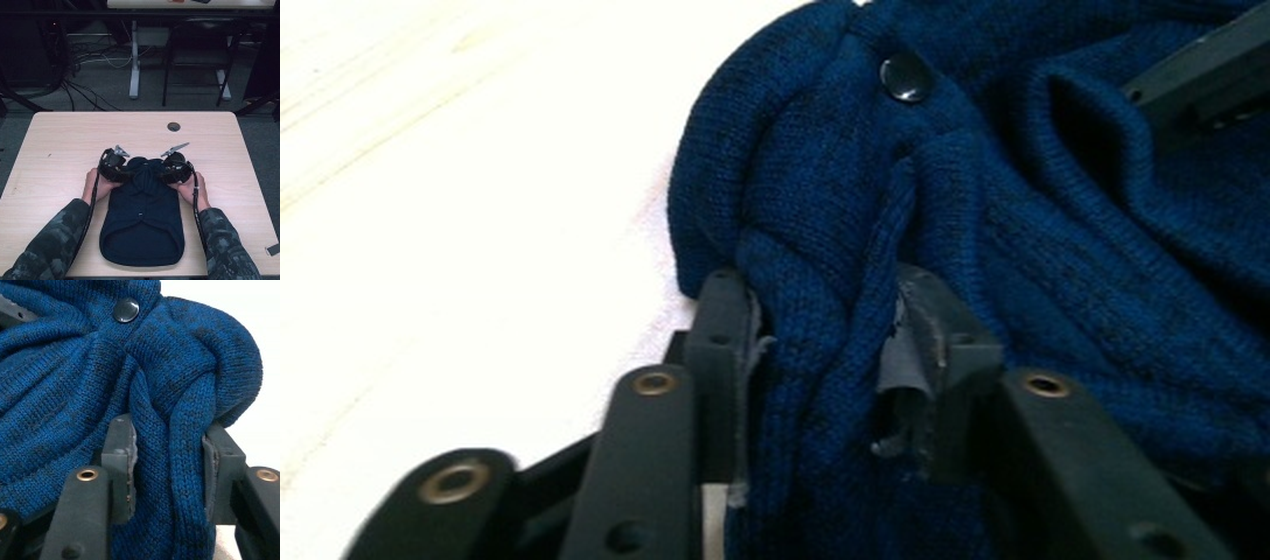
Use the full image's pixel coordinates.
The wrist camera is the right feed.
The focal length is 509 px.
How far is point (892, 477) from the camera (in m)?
0.08
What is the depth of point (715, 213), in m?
0.09
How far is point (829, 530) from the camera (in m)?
0.08
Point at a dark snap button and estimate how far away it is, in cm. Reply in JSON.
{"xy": [909, 78], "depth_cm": 10.0}
